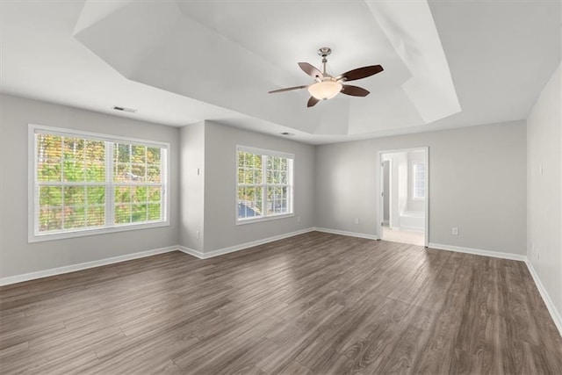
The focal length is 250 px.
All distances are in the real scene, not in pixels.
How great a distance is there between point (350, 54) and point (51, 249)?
4843mm

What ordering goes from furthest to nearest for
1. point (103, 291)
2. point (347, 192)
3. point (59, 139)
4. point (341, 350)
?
point (347, 192) > point (59, 139) > point (103, 291) > point (341, 350)

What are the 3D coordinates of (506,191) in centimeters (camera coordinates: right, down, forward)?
(399, 8, 443)

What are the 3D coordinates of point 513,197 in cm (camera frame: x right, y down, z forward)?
(406, 17, 437)

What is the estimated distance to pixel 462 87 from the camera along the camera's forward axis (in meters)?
2.94

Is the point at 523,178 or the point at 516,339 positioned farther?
the point at 523,178

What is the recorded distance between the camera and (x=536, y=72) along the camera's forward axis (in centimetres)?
251

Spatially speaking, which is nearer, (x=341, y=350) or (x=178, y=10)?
(x=341, y=350)

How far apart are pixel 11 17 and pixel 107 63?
26.7 inches

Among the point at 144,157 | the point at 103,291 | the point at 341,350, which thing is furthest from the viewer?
the point at 144,157

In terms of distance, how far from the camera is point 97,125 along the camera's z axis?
13.0ft

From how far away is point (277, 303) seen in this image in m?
2.74

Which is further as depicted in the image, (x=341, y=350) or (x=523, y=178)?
(x=523, y=178)

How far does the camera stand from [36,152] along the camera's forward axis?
3.44m

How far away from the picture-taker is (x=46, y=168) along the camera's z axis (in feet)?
11.6

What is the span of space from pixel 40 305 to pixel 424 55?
4.86 metres

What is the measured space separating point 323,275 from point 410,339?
5.13 ft

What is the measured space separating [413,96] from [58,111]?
546 cm

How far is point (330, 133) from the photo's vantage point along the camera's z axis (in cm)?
545

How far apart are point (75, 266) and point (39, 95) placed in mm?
2417

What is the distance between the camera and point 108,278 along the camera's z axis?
3.42m

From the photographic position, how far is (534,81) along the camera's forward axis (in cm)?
273

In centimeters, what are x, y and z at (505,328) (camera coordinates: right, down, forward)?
(202, 127, 225)
